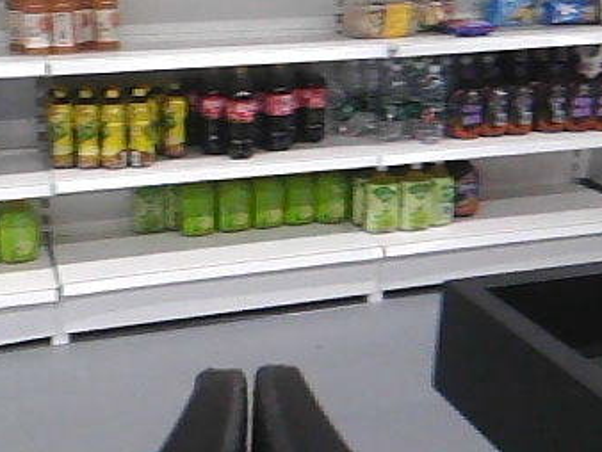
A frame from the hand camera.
**I need to know if the spot at pixel column 139, row 187 is closer than 4m to the camera.**
yes

**For the spot at pixel column 184, row 198 and the spot at pixel column 75, row 408, which is farther from the camera?**
the spot at pixel column 184, row 198

**Please estimate how far the spot at pixel column 314, row 137 lies from the spot at pixel column 184, row 198. (in metres) A rough figure will do.**
0.4m

**How far does the spot at pixel column 314, row 137 lie from the point of view of this shot, in metres? A rough figure will do.**
2.5m

**What distance is the spot at pixel column 280, row 127 from the camera at, in metres? A rough figure will do.**
2.4m

**Please give distance of the spot at pixel column 280, row 127 from the spot at pixel column 75, row 408. (in metres) A rough figure will do.**
0.9m

